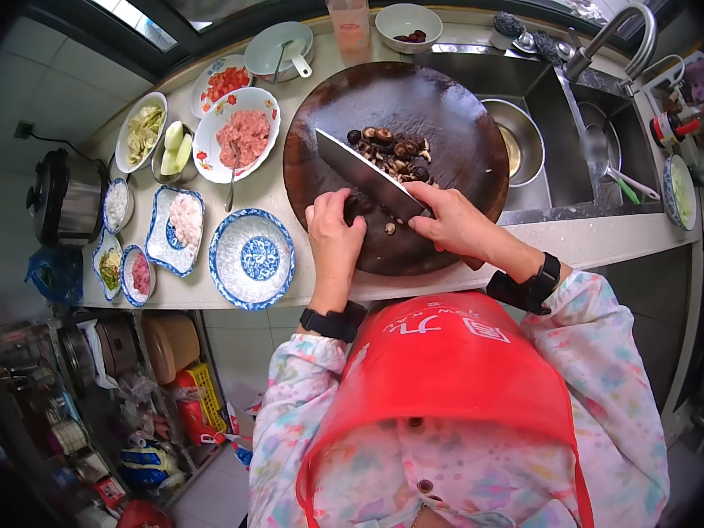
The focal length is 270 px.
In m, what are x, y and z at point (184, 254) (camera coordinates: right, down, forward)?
(-0.368, -0.019, 0.511)

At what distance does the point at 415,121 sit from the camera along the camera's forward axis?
0.402 m

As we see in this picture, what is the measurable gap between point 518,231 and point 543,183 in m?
0.312

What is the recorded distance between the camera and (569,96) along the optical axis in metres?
0.389

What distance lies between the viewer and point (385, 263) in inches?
16.94

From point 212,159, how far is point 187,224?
14.3 cm

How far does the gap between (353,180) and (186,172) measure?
397mm

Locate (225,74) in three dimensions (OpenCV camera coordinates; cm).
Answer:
(-29.9, -44.1, 46.4)

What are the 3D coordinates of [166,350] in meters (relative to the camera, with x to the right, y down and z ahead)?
(-0.942, 0.447, 1.084)

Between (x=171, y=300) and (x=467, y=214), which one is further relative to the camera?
(x=171, y=300)

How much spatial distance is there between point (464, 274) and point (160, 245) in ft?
2.144

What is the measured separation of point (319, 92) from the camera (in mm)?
409

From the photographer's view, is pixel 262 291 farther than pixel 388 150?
Yes

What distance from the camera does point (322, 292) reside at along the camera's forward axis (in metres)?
0.344

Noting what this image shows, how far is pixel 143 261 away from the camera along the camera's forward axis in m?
0.517

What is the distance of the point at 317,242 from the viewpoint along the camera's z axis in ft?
1.152

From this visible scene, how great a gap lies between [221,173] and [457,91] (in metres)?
0.466

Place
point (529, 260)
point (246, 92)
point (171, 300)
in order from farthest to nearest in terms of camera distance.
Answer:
point (171, 300)
point (246, 92)
point (529, 260)

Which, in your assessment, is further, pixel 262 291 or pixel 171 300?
pixel 171 300

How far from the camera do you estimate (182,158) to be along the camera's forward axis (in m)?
0.460

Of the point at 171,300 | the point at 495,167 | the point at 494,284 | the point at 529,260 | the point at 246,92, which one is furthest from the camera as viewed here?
the point at 171,300

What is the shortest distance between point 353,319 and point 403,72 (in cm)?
43.9

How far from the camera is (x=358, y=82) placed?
40.3cm
